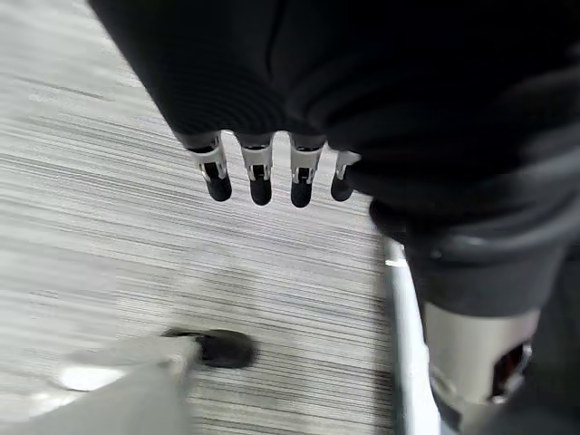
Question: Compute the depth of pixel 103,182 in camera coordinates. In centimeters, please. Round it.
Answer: around 62 centimeters

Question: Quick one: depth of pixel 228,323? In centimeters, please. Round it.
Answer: around 57 centimeters

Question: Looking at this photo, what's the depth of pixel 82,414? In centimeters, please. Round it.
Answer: around 15 centimeters

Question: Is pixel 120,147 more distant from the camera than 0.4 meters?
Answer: yep

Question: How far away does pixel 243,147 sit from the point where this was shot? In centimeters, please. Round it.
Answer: around 15 centimeters

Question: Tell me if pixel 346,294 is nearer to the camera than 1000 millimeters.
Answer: yep

